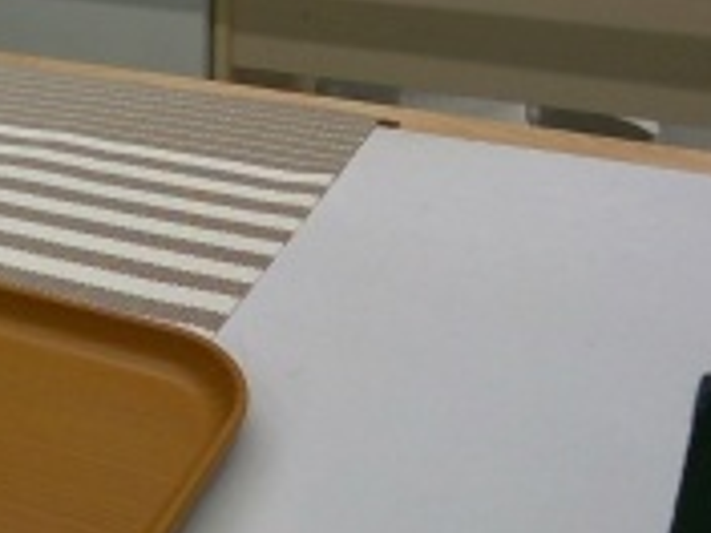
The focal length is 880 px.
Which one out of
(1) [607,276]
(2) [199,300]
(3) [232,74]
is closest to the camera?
(2) [199,300]

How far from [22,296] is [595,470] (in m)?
0.171

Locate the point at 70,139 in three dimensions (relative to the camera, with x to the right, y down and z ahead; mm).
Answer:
(-136, -62, 410)

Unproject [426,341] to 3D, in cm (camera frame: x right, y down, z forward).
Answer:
(2.1, 2.4, 28.5)

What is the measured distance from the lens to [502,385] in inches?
10.53

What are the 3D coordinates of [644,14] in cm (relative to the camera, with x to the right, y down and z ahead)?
(40.1, -35.8, 139.7)

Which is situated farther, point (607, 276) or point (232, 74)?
point (232, 74)

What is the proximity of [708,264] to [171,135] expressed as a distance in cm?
23.6

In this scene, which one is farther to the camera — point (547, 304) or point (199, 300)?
point (547, 304)

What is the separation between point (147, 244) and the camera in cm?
32.2

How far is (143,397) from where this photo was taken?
0.778ft

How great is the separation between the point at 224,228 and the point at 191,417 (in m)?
0.124

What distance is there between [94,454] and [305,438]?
5.6 centimetres

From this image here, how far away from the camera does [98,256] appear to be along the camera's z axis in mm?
312

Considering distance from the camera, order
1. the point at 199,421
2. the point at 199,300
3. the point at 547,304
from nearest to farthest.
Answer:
the point at 199,421 < the point at 199,300 < the point at 547,304

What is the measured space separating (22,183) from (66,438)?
0.177 meters

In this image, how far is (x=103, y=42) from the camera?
1590 mm

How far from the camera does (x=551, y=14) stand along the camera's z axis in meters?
1.427

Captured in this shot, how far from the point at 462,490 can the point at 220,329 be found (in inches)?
3.74

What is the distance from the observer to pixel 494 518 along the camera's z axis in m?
0.217

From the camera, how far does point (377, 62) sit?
152.5 cm

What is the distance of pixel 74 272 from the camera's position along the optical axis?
0.981 feet

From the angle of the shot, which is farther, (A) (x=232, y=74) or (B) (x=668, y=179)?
(A) (x=232, y=74)
